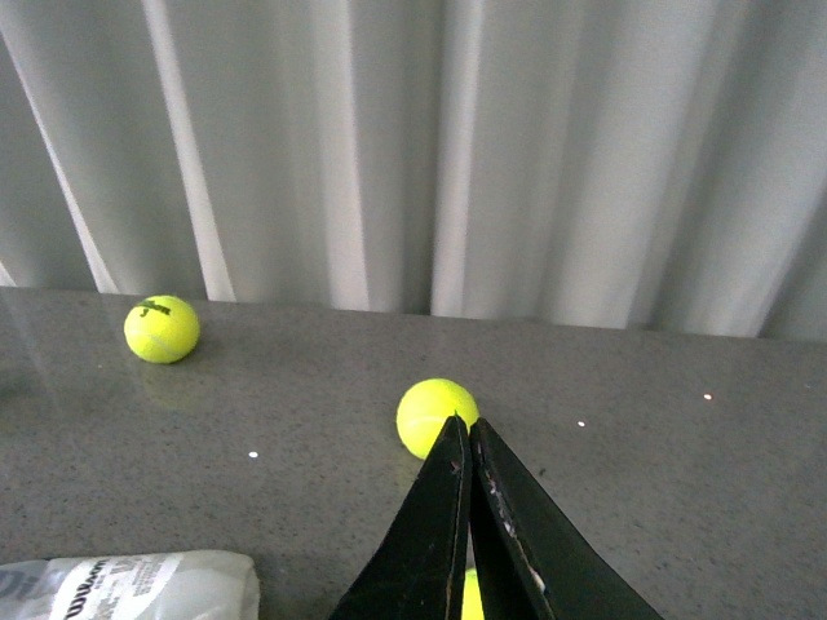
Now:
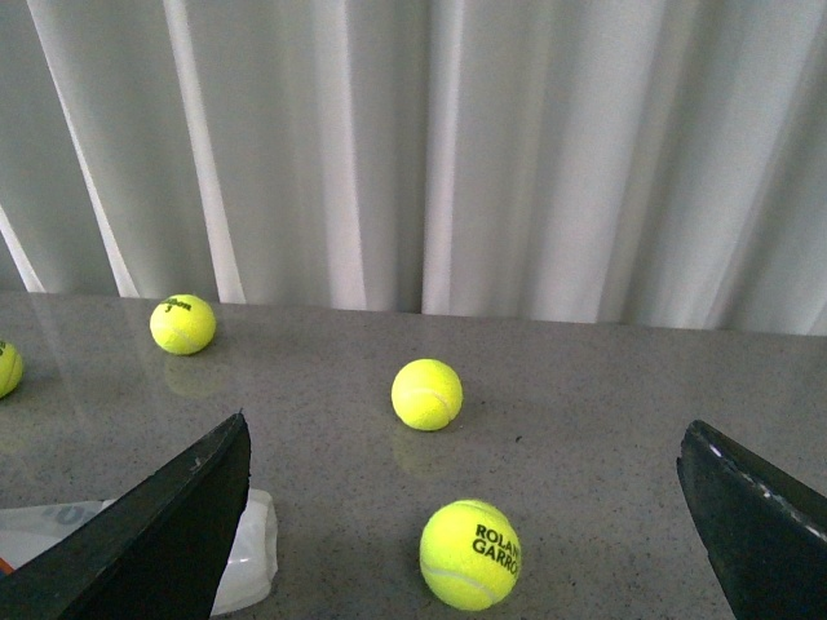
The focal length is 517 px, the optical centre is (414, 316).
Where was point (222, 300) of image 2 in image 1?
[210, 297]
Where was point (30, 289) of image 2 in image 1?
[1, 283]
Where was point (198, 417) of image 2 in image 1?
[175, 441]
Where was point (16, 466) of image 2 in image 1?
out of view
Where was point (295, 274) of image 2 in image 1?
[290, 270]
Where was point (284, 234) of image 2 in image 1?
[278, 226]
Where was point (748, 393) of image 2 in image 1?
[803, 416]
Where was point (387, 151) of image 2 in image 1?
[393, 134]
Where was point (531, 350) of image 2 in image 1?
[554, 361]
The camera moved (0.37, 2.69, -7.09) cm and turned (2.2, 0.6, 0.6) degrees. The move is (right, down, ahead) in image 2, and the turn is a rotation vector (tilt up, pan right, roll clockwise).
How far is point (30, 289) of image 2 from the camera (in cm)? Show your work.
Same point in image 1: (1, 283)
Lens distortion: small
Corrected for the turn = (1, 283) rotated by (-2.2, -0.6, -0.6) degrees = (-8, 307)
Disparity in x = -8 - 30 = -38 px
Pixels from centre = -8 - 414 = -422 px
Depth = (focal length * move right - pixels from centre * move ahead) / disparity = (517 * 0.37 - (-422) * (-7.09)) / (-38) = (191.29 - 2991.98) / (-38) = -2800.69 / (-38) = 73.7 cm
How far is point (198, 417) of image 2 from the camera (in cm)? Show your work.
Same point in image 1: (175, 441)
Lens distortion: small
Corrected for the turn = (175, 441) rotated by (-2.2, -0.6, -0.6) degrees = (167, 465)
Disparity in y = 465 - 417 = 48 px
Pixels from centre = 465 - 316 = 149 px
Depth = (focal length * move down - pixels from centre * move ahead) / disparity = (517 * 2.69 - 149 * (-7.09)) / 48 = (1390.73 - (-1056.41)) / 48 = 2447.14 / 48 = 51.0 cm
